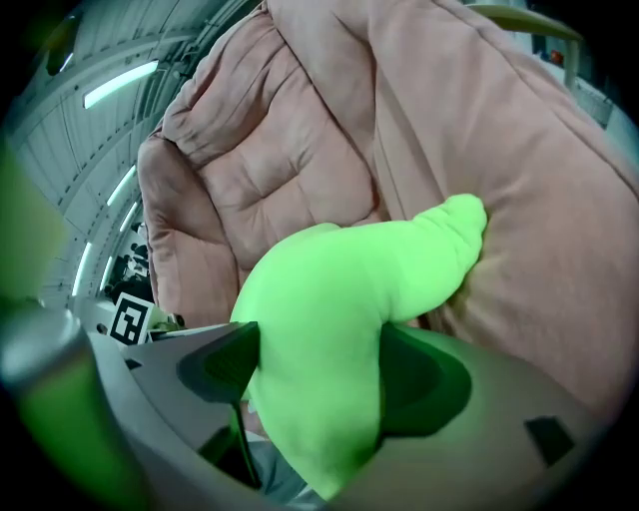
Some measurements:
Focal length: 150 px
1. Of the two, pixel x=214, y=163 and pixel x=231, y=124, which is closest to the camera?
Pixel x=231, y=124
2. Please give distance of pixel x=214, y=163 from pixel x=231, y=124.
0.102 m
